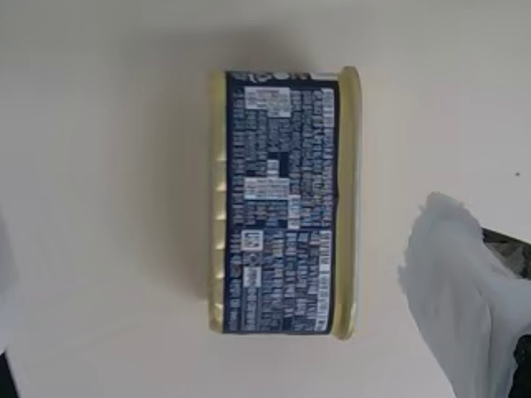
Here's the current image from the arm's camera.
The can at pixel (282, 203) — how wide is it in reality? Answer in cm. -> 5 cm
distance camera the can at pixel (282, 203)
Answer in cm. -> 22 cm
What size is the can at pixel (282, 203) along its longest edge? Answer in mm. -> 88 mm
